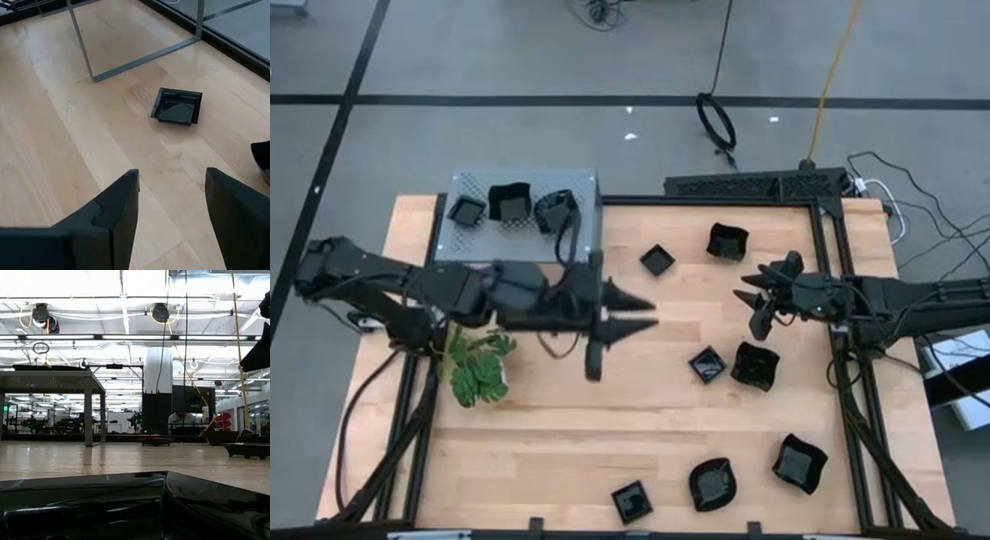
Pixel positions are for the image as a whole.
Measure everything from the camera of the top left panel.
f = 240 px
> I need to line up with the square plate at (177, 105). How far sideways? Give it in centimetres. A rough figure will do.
right 3
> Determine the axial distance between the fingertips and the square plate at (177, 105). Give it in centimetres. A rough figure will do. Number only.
24
